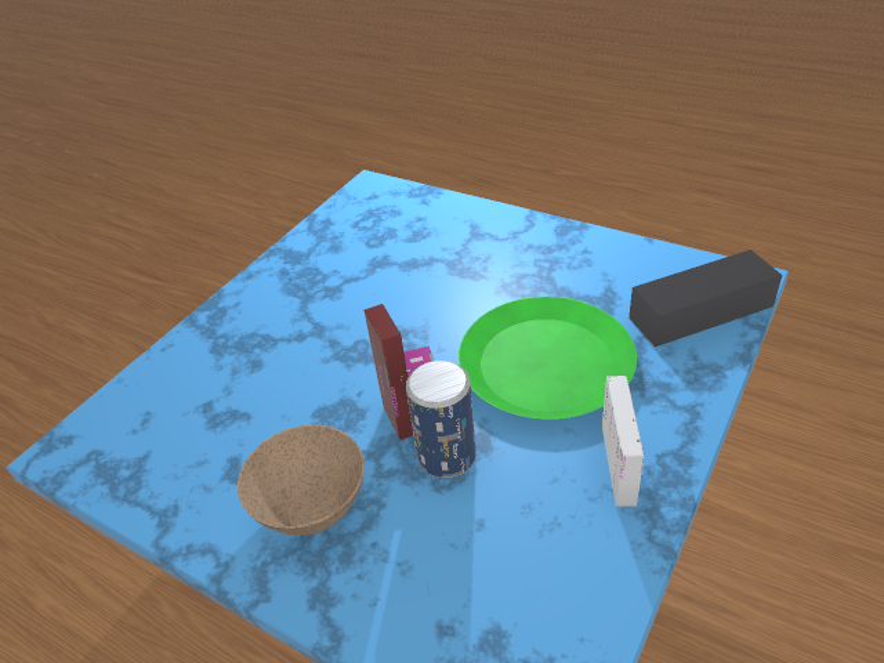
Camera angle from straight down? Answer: approximately 48 degrees
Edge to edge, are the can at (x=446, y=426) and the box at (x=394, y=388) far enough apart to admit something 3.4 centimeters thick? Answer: no
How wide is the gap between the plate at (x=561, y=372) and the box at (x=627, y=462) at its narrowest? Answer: approximately 1.0 centimeters
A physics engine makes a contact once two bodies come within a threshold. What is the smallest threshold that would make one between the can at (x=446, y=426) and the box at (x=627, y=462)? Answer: approximately 14.4 centimeters
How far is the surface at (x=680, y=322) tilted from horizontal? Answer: approximately 90 degrees
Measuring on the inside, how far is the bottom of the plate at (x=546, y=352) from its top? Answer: approximately 1.7 centimeters
